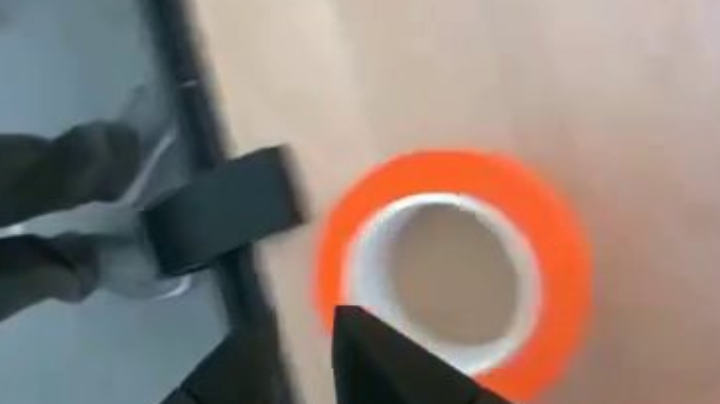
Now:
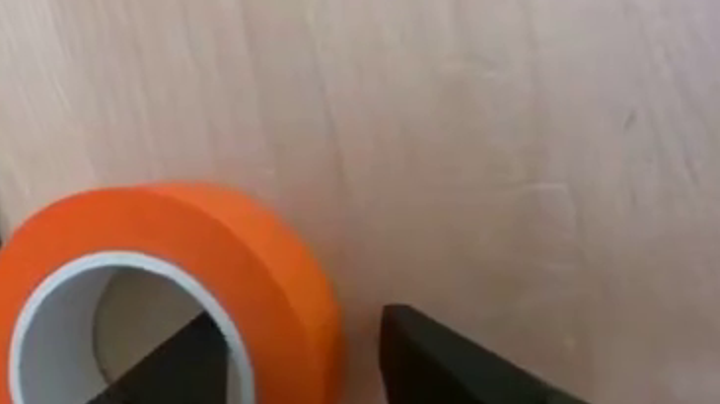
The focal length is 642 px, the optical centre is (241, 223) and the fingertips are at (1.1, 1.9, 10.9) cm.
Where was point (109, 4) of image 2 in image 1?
[387, 33]
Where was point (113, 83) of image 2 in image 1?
[391, 90]
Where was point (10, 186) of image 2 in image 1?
[314, 169]
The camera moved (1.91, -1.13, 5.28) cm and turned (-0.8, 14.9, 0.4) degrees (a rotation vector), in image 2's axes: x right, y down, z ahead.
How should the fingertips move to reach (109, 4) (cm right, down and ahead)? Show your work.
Same point in image 1: (387, 33)
Lens distortion: small
Without the rotation = (387, 33) rotated by (0.8, -14.9, -0.4) degrees = (217, 27)
Parallax in x = 217 - 109 = 108 px
Pixels from centre = 217 - 241 = -24 px
Depth = (focal length * move right - pixels from centre * move ahead) / parallax = (642 * 1.91 - (-24) * 5.28) / 108 = (1226.22 - (-126.72)) / 108 = 1352.94 / 108 = 12.5 cm
Right of the camera = (x - centre x) * depth / focal length = (109 - 241) * 12.5 / 642 = -2.6 cm
Down from the camera = (y - centre y) * depth / focal length = (4 - 223) * 12.5 / 642 = -4.3 cm
From the fingertips = (right, down, depth) - fingertips = (-2.6, -4.3, 12.5) - (1.1, 1.9, 10.9) = (-3.7, -6.2, 1.6) cm
Between the fingers? no
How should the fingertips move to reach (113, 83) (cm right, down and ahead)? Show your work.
Same point in image 1: (391, 90)
Lens distortion: small
Without the rotation = (391, 90) rotated by (0.8, -14.9, -0.4) degrees = (221, 84)
Parallax in x = 221 - 113 = 108 px
Pixels from centre = 221 - 241 = -20 px
Depth = (focal length * move right - pixels from centre * move ahead) / parallax = (642 * 1.91 - (-20) * 5.28) / 108 = (1226.22 - (-105.6)) / 108 = 1331.82 / 108 = 12.3 cm
Right of the camera = (x - centre x) * depth / focal length = (113 - 241) * 12.3 / 642 = -2.5 cm
Down from the camera = (y - centre y) * depth / focal length = (83 - 223) * 12.3 / 642 = -2.7 cm
From the fingertips = (right, down, depth) - fingertips = (-2.5, -2.7, 12.3) - (1.1, 1.9, 10.9) = (-3.6, -4.6, 1.4) cm
Between the fingers? no
